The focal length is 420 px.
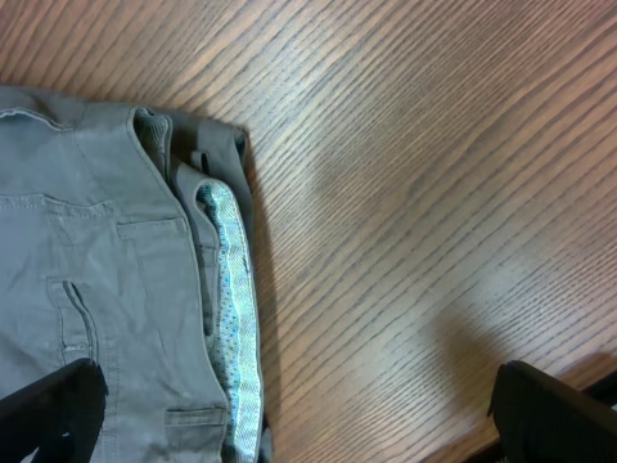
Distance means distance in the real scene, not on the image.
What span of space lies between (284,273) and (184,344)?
0.293 ft

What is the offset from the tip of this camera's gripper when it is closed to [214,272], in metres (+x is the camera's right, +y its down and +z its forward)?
(-0.063, -0.006, 0.193)

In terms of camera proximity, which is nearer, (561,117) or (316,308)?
(561,117)

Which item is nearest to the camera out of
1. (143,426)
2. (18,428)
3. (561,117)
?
(18,428)

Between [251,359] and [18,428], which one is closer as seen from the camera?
[18,428]

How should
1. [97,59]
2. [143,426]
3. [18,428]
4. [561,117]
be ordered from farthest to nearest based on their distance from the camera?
[143,426] → [97,59] → [561,117] → [18,428]

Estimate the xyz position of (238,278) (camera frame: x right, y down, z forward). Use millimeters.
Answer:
(-48, 32, 287)

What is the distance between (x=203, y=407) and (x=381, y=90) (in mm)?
260

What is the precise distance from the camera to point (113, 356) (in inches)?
12.60

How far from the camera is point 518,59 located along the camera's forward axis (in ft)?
0.847

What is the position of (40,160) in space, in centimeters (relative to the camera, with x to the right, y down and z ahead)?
(-18.2, -4.8, 27.7)

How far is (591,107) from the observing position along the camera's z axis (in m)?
0.261

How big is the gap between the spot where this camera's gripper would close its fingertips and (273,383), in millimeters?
260

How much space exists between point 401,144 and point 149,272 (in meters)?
0.196

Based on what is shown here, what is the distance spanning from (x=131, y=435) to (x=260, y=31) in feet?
1.024

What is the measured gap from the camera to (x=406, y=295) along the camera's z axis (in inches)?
12.02

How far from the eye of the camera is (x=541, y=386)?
3.10 inches

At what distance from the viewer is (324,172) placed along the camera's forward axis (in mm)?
290

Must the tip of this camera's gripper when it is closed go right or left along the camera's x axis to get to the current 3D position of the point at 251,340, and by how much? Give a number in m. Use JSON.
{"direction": "left", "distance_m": 0.038}

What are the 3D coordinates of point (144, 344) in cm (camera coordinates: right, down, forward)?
(-12.4, 8.5, 31.2)

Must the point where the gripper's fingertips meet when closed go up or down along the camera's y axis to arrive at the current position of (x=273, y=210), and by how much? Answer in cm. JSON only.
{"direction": "up", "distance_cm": 5.0}

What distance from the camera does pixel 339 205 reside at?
294 mm

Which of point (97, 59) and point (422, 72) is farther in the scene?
point (97, 59)

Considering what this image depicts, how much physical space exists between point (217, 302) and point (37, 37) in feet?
0.749

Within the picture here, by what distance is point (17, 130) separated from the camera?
27.5 centimetres

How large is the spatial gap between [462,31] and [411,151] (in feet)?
0.255

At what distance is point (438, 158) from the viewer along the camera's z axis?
0.915 feet
